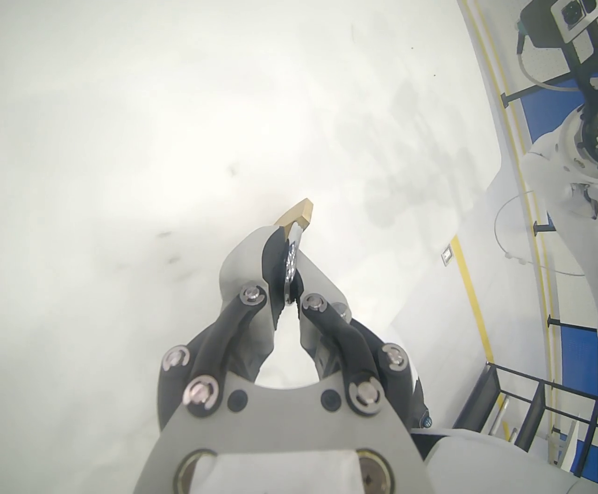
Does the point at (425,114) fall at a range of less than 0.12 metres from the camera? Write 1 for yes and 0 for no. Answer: 0
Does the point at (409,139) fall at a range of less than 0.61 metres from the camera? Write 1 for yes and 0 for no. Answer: 1
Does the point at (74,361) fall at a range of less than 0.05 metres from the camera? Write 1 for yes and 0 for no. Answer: 0
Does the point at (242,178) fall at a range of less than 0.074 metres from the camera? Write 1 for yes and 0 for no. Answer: 0
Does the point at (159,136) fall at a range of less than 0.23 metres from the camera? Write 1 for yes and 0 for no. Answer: 1
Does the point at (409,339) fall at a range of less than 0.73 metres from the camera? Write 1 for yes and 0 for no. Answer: 0
